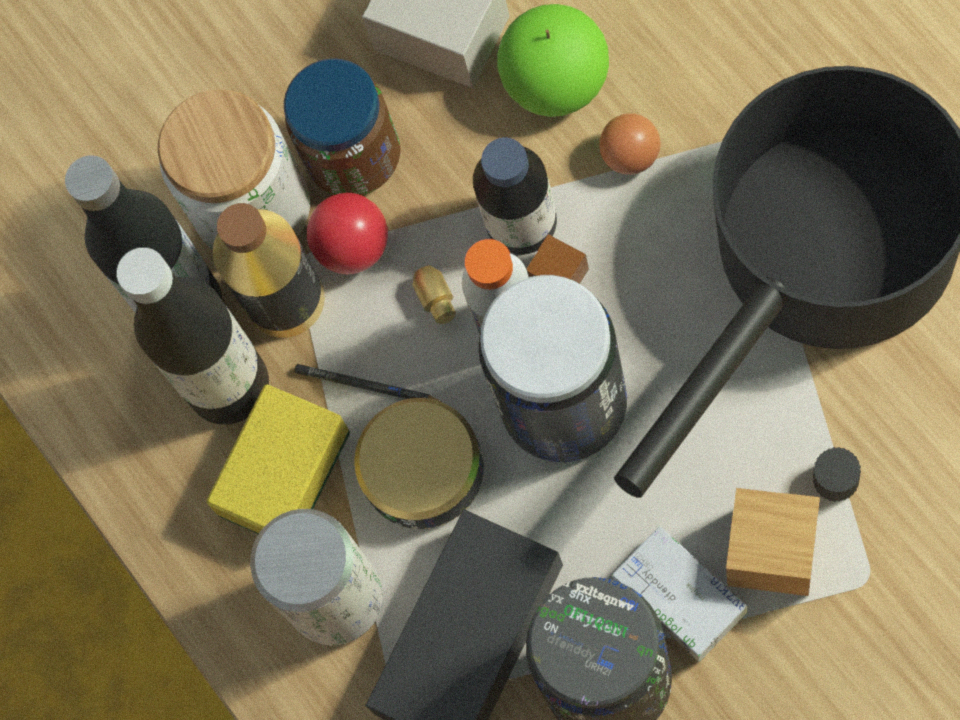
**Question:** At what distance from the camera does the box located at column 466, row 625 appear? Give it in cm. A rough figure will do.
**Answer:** 145 cm

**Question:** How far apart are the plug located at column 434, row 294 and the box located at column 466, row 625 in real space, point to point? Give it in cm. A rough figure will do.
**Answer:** 24 cm

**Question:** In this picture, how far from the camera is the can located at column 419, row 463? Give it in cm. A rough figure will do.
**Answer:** 149 cm

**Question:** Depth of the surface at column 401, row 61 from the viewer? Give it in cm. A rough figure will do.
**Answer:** 163 cm

